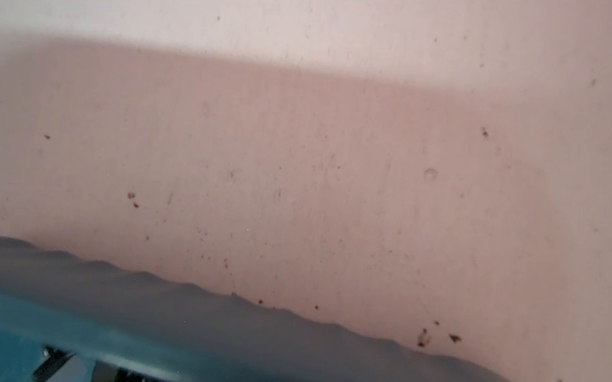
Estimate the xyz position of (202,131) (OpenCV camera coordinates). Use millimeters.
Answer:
(-38, -20, 114)

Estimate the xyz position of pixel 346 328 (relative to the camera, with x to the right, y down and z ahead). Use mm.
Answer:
(13, 43, 108)

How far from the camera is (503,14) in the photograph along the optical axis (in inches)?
4.33

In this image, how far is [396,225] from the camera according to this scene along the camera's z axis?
109 mm

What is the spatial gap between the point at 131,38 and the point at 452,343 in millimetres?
149

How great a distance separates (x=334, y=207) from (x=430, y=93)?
0.151ft

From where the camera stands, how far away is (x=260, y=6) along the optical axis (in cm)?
11.5

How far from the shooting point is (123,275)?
111 millimetres

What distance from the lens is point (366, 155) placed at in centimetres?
11.0

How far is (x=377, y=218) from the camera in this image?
0.359 ft

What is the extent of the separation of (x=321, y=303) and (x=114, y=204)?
8.3cm

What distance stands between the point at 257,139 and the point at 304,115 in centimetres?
1.8

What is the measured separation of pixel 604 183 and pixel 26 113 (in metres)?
0.201

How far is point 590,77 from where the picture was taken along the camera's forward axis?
0.107 metres

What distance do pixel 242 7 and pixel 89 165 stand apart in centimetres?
7.9

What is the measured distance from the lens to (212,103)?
11.4 centimetres

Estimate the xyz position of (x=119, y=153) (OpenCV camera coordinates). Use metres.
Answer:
(-0.070, -0.013, 0.116)

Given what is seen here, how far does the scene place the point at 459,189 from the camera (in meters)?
0.108
